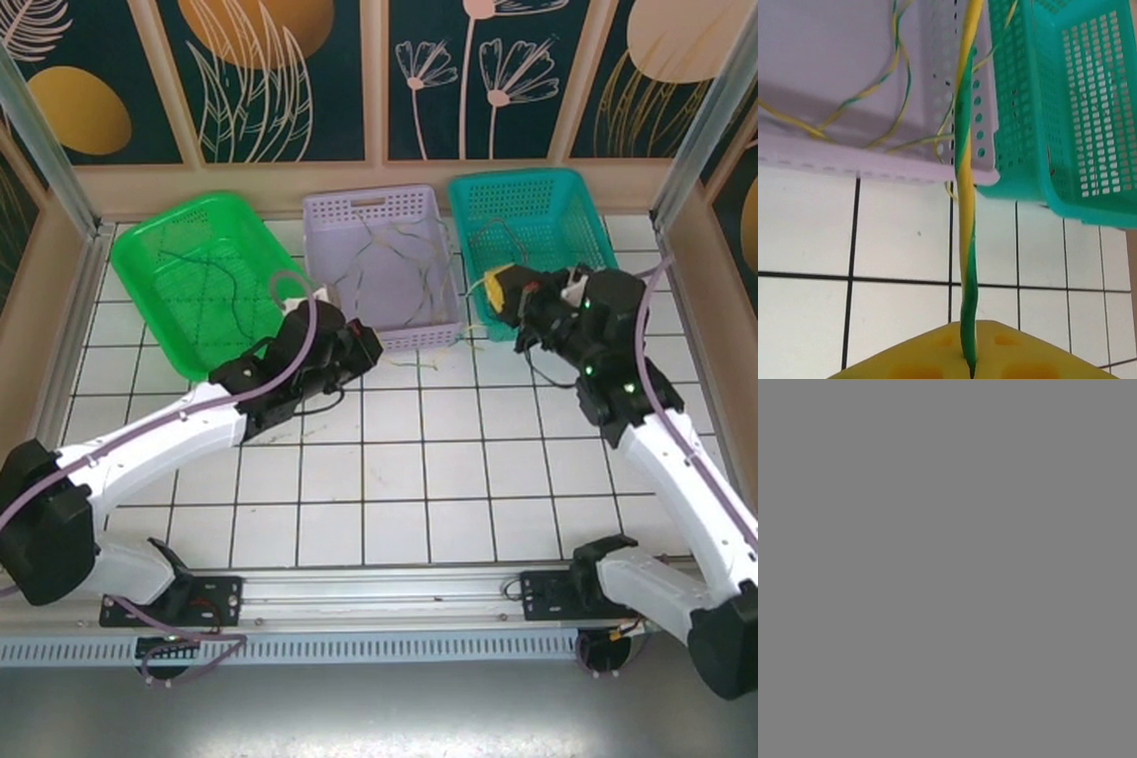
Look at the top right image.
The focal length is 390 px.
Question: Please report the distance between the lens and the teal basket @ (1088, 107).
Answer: It's about 0.536 m away.

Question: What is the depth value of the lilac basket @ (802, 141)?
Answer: Maybe 0.199 m.

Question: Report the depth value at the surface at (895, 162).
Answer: The camera is 0.234 m from the surface at (895, 162).

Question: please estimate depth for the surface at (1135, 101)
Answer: Around 0.499 m.

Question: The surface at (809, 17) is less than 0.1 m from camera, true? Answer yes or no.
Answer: No.

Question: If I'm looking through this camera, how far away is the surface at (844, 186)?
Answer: Around 0.302 m.

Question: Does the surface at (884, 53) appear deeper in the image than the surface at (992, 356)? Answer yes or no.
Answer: Yes.

